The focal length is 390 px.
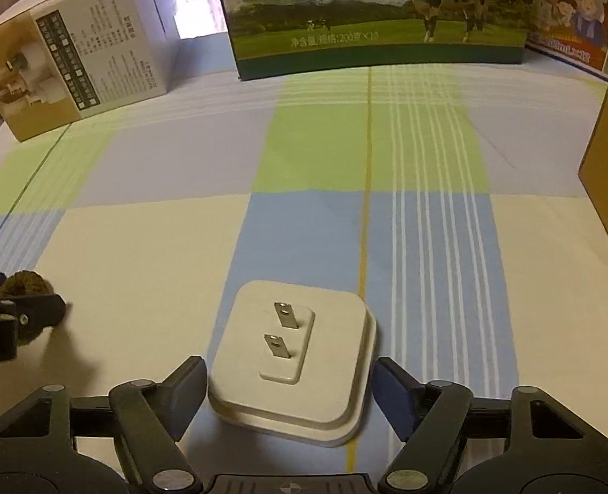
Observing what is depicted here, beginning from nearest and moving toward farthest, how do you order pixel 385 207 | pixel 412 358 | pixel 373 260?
pixel 412 358
pixel 373 260
pixel 385 207

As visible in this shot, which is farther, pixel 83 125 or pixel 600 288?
pixel 83 125

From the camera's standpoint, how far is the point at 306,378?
125mm

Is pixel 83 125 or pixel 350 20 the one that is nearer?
pixel 350 20

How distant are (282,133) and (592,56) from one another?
0.34 metres

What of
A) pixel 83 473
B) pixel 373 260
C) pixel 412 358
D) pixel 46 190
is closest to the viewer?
pixel 83 473

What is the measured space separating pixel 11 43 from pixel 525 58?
1.619 feet

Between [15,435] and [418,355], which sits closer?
[15,435]

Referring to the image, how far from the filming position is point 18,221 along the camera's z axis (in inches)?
10.38

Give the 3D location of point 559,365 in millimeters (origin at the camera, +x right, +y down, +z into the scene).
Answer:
(122, 54, 156)

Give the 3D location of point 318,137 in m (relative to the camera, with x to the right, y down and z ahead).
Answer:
(0.010, -0.076, 0.271)

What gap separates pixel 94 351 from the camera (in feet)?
0.62

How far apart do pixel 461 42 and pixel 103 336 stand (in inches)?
14.22

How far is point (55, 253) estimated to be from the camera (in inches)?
9.27

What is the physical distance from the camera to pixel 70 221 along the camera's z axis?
25.3 cm

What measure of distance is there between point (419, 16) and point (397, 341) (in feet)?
0.89

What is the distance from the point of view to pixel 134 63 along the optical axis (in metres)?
0.31

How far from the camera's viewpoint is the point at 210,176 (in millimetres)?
260

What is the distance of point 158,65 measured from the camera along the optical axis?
1.052 ft

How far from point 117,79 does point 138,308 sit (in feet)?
0.77

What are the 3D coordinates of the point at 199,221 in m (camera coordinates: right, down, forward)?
(-0.063, -0.016, 0.236)

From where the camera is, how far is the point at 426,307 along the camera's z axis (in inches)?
7.29

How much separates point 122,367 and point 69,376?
0.04 m
